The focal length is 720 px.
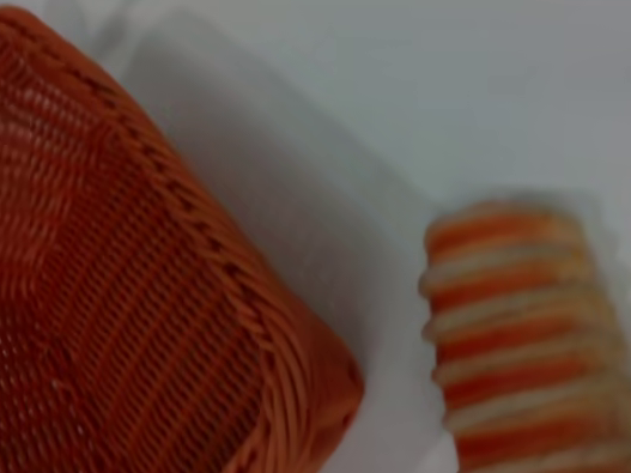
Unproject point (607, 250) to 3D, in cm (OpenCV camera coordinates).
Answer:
(9.5, 0.5, 23.3)

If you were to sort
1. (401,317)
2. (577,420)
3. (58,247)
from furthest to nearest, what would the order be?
1. (58,247)
2. (401,317)
3. (577,420)

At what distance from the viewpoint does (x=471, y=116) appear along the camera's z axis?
0.269 metres

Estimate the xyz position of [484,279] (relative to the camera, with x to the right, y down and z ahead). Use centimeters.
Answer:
(5.4, 1.4, 22.8)

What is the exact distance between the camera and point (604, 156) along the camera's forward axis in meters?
0.238

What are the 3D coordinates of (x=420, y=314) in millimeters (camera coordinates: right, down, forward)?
(40, 30, 276)

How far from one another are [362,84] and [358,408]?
133 mm

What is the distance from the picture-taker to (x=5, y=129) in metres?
0.391

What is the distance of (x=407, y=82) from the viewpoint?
0.288 meters

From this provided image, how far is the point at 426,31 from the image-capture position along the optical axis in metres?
0.287

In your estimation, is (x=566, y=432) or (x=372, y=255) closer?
(x=566, y=432)

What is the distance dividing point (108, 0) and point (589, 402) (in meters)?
0.357

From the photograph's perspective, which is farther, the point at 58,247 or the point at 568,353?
the point at 58,247

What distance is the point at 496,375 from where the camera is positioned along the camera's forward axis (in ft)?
0.716

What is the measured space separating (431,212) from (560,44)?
2.93 inches

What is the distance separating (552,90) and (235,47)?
16.3cm

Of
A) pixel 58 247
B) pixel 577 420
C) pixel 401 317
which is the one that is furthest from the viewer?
pixel 58 247

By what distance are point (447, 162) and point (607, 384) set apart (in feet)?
0.340

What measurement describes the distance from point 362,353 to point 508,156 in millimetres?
96

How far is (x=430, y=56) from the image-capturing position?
0.284 meters

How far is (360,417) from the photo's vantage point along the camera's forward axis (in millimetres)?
288

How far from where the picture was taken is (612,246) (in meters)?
0.232
